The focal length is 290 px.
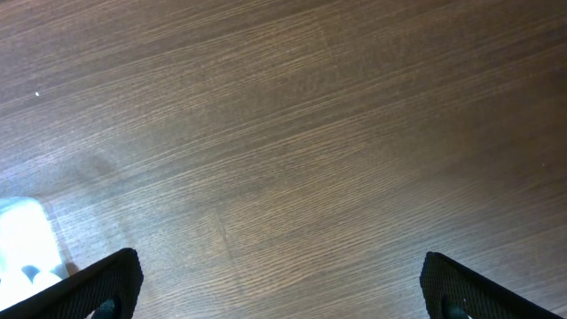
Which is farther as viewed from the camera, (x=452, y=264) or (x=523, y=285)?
(x=523, y=285)

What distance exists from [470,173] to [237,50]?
27.3cm

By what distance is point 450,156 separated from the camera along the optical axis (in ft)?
0.98

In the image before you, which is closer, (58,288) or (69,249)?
(58,288)

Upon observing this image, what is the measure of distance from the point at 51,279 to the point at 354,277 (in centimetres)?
31.0

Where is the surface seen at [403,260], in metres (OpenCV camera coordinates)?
(0.122, 0.103, 0.296)

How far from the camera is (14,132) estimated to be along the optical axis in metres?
0.30

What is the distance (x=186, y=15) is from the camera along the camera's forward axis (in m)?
0.30

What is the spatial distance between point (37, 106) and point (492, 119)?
477 mm

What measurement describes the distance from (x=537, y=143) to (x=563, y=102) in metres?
0.05

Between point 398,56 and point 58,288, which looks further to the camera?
point 398,56

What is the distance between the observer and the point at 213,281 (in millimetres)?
294

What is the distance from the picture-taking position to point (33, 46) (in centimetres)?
30.0

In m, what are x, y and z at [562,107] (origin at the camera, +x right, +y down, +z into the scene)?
(0.290, -0.054, 0.302)

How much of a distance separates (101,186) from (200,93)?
0.14m

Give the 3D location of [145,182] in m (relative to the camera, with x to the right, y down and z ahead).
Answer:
(-0.143, 0.024, 0.297)

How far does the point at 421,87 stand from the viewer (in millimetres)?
302

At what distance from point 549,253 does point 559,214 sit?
41 mm

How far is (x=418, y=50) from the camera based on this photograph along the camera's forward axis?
11.95 inches

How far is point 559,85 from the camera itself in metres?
0.30

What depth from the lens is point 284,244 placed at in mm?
296
